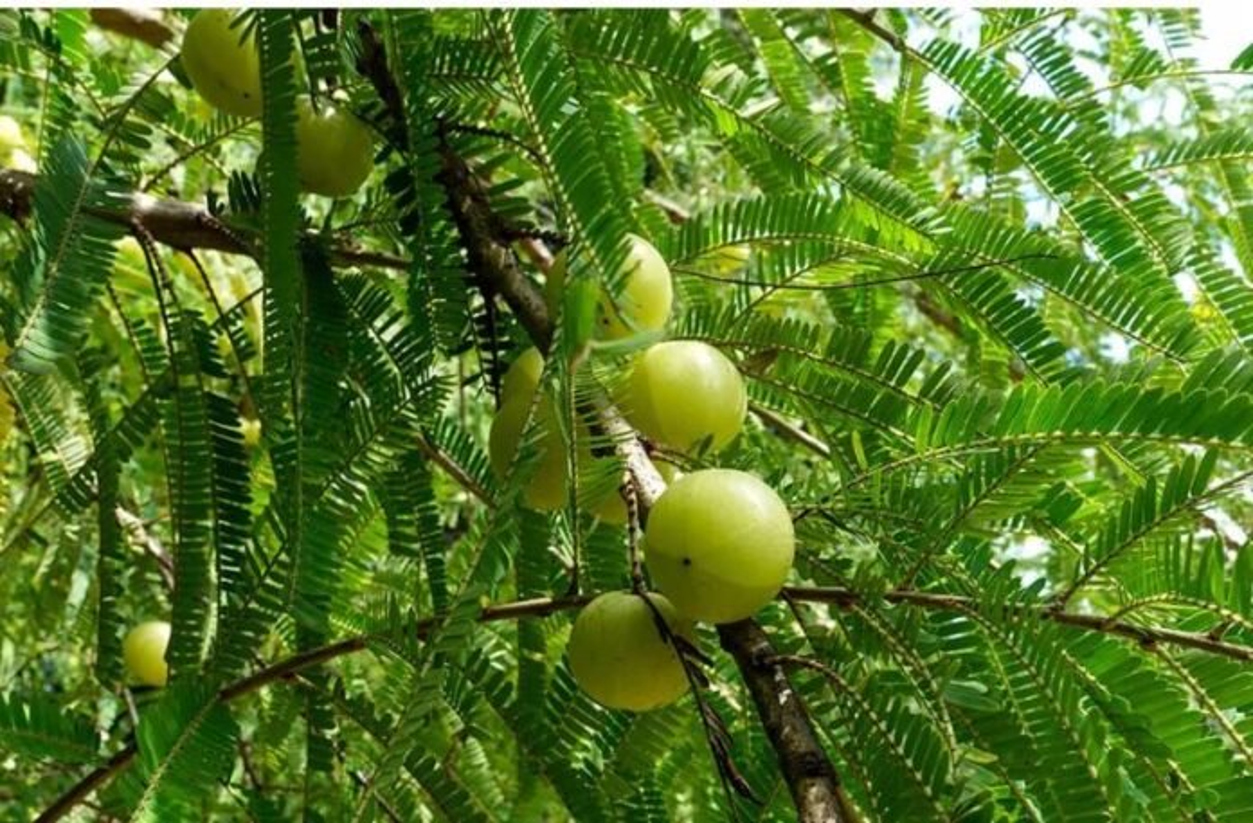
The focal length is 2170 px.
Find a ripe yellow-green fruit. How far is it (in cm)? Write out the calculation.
Position in the image: (719, 544)
Endpoints: (719, 622), (721, 469)
Size in the image = sqrt((721 - 719)**2 + (622 - 469)**2) = 153 px
Real size ~ 3.1 cm
Distance = focal length * real size / size in the image = 2170 * 3.1 / 153 = 44.0 cm
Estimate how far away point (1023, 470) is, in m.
0.451
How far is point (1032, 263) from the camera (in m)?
0.548
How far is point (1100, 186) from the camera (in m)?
0.594
